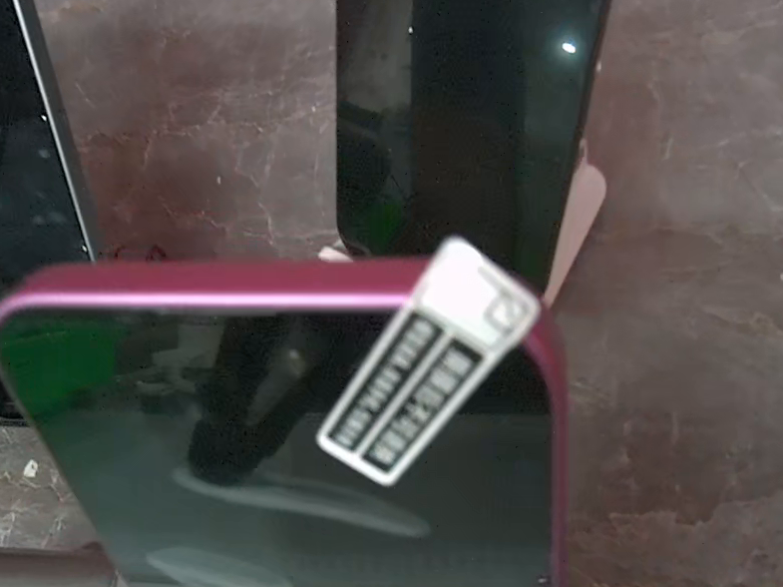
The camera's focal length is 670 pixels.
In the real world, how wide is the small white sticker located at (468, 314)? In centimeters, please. 1.1 cm
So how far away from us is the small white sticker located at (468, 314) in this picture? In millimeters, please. 63 mm
